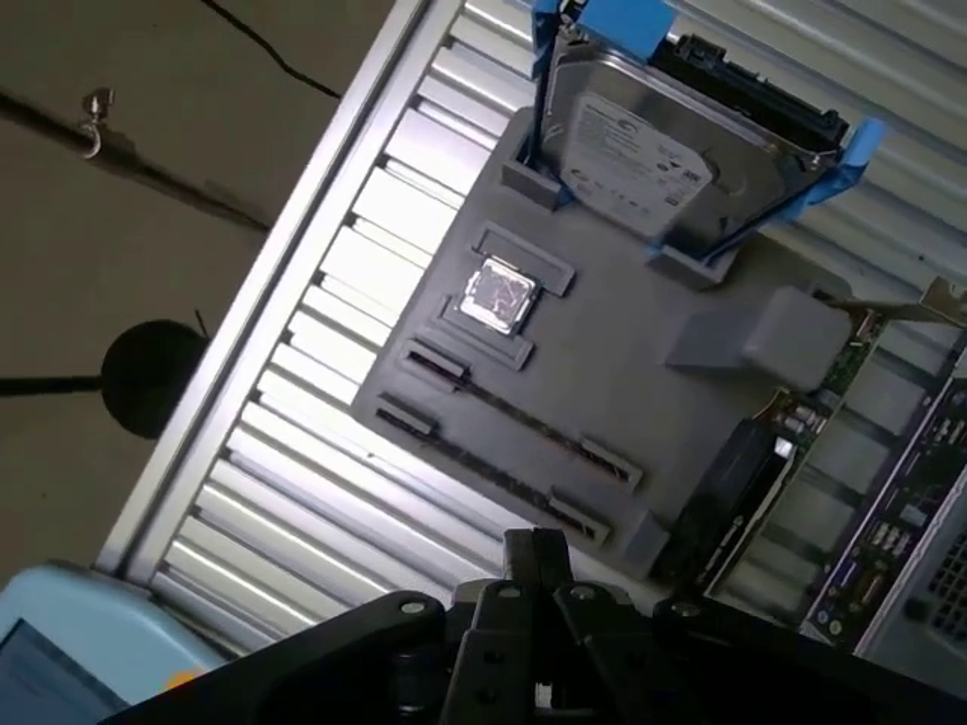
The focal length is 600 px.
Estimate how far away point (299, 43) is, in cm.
117.7
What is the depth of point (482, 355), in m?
0.339
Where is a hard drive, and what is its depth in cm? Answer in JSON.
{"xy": [683, 147], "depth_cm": 21.9}
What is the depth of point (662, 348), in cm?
33.6
